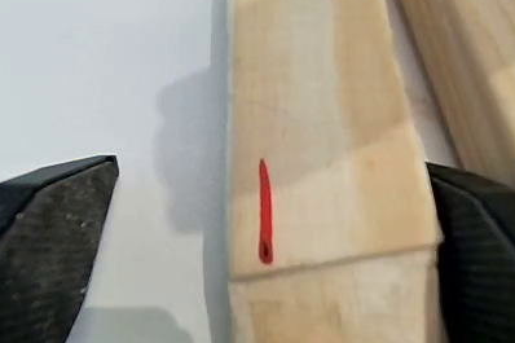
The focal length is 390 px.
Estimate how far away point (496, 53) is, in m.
0.090
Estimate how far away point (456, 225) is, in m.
0.072
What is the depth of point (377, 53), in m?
0.087
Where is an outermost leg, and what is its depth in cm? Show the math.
Pixel: (316, 97)
Edge pixels: (230, 151), (418, 141)
Size in pixels = √((418 - 230)² + (151 - 141)²) = 188 px
Physical size ≈ 3.8 cm
Depth = focal length · physical size / size in pixels = 390 · 3.8 / 188 = 7.9 cm
